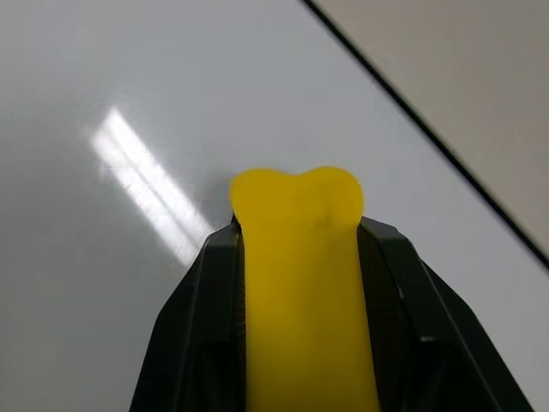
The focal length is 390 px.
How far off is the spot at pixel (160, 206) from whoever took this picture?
0.118 metres.
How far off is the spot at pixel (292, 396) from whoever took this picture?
0.073 metres.
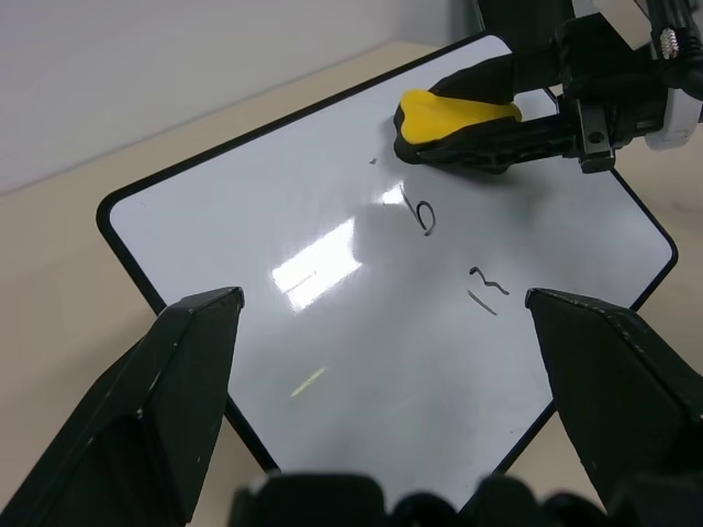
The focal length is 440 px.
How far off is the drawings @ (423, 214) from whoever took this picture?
0.222 metres.
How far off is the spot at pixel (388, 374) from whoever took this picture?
0.188 metres.
